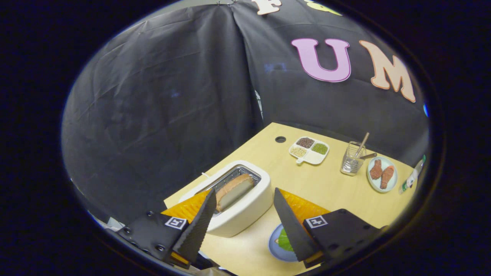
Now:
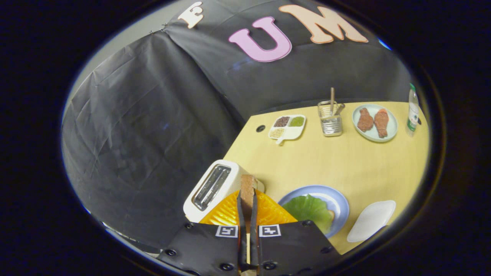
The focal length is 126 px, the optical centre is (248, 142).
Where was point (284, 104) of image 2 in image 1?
[308, 124]
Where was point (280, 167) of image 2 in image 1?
[291, 185]
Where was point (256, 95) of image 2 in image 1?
[289, 104]
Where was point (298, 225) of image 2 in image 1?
on the gripper
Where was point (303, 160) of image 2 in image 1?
[314, 186]
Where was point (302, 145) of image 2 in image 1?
[318, 173]
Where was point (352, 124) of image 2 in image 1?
[365, 170]
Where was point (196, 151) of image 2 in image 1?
[201, 135]
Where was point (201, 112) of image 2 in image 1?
[227, 97]
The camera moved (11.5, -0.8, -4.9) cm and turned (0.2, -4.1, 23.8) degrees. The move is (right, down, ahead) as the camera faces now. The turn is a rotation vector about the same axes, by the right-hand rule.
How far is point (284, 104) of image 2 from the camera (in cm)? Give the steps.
In image 1: (308, 124)
Lens distortion: too large to triangulate
Depth ≈ 69.5 cm
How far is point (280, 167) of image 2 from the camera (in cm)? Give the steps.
In image 1: (291, 185)
Lens distortion: too large to triangulate
Depth ≈ 42.5 cm
